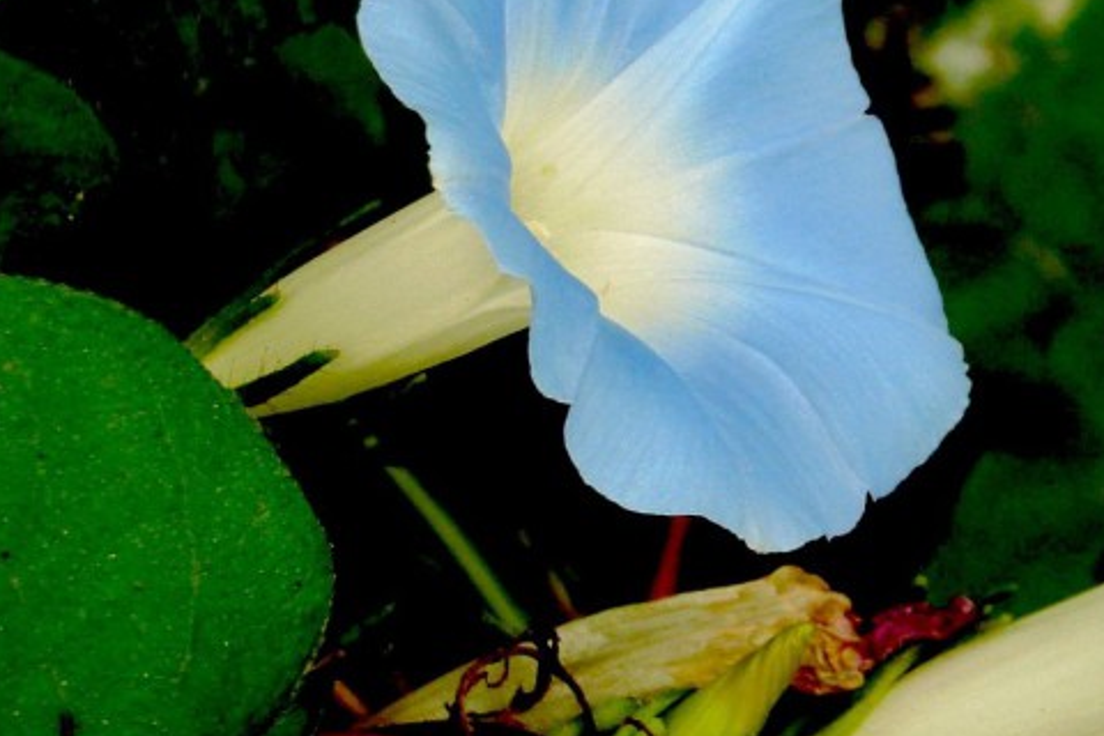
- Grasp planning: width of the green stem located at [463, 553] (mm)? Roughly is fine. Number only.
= 2
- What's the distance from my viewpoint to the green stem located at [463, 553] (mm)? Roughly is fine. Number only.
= 159
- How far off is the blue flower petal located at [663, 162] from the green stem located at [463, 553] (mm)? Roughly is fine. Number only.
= 30
